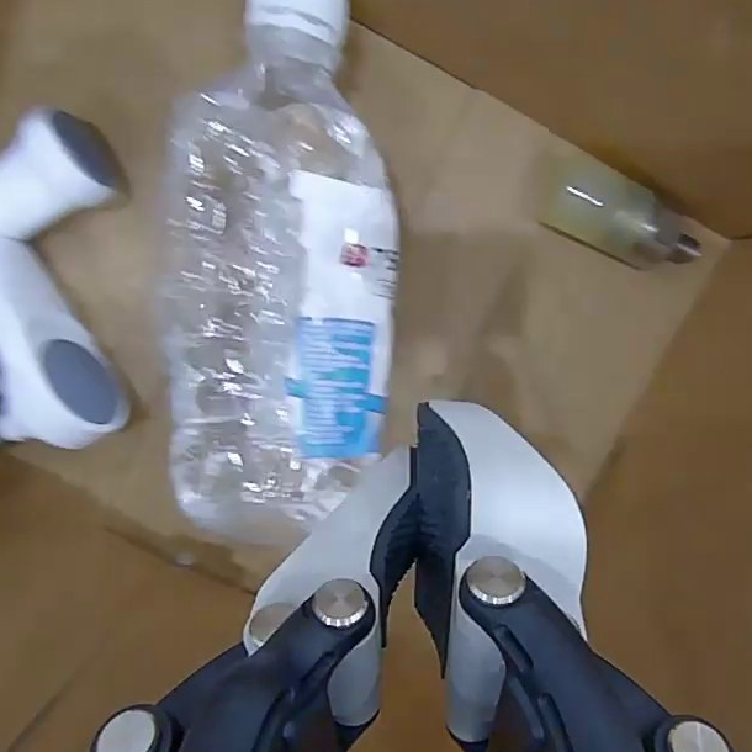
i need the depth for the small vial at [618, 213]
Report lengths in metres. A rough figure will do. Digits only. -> 0.20
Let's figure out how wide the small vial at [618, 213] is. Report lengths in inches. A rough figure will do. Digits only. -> 1
